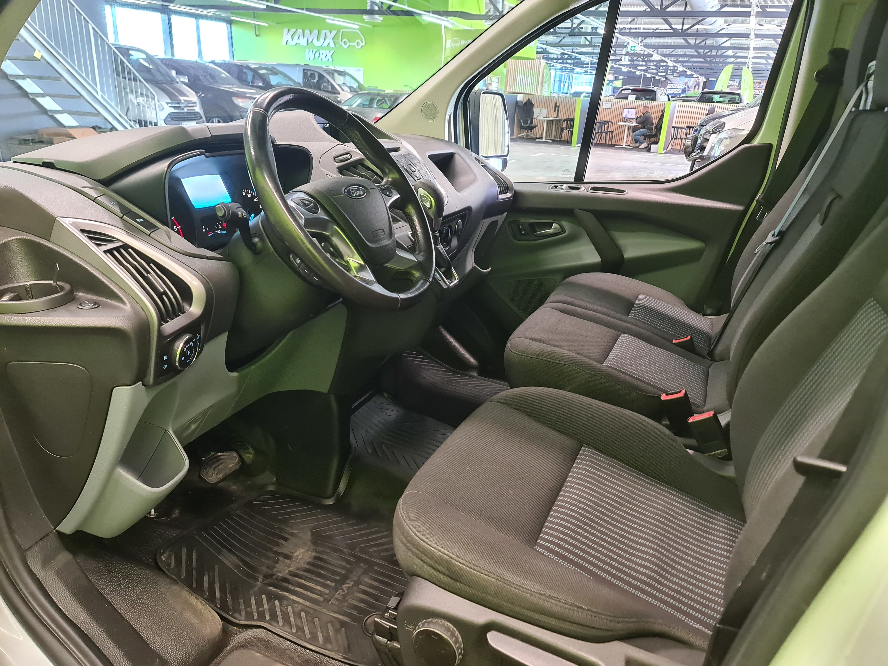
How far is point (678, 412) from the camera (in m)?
1.189
